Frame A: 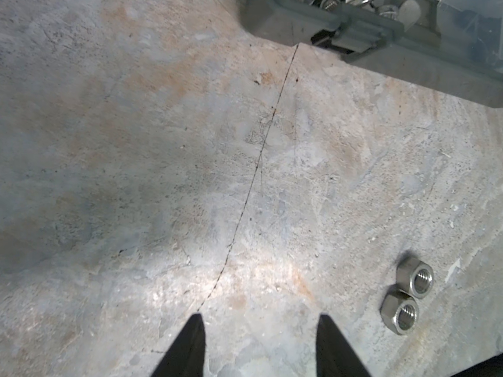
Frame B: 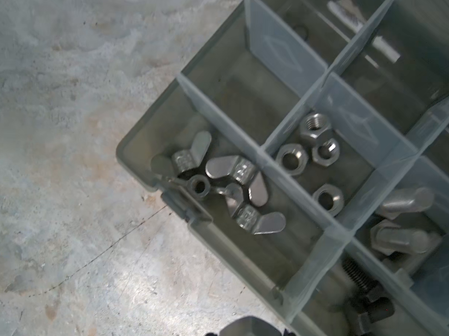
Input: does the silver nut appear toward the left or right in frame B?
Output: Right.
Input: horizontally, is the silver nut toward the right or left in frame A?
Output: Right.
